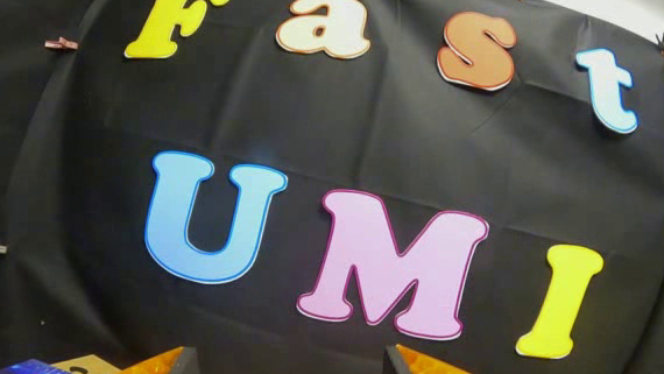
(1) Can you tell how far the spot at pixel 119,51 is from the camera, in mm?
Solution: The spot at pixel 119,51 sits about 968 millimetres away.
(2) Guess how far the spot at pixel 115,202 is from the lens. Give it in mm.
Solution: 864 millimetres from the camera.
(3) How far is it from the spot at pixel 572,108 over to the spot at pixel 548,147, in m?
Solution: approx 0.149 metres
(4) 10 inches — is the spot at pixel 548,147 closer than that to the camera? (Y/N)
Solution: N
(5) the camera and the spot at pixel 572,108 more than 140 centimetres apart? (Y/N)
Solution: N
